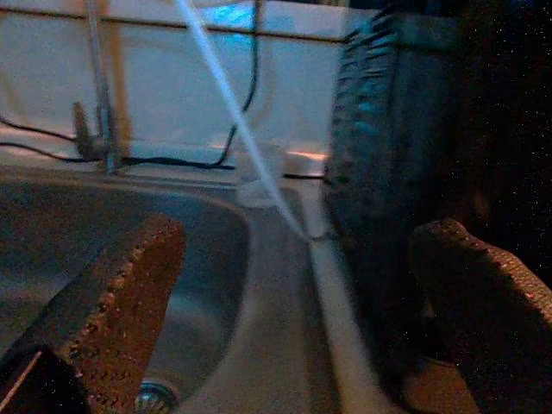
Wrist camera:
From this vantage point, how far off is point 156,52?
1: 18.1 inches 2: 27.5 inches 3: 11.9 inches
1

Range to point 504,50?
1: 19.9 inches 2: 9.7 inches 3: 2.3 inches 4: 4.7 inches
4

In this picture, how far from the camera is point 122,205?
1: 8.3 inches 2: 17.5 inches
2

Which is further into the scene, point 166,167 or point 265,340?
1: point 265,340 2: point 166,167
2

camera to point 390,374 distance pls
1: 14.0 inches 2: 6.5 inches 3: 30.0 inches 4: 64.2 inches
2

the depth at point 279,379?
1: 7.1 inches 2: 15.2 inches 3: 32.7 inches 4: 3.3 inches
1

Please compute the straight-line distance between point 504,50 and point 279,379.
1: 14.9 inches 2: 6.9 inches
2

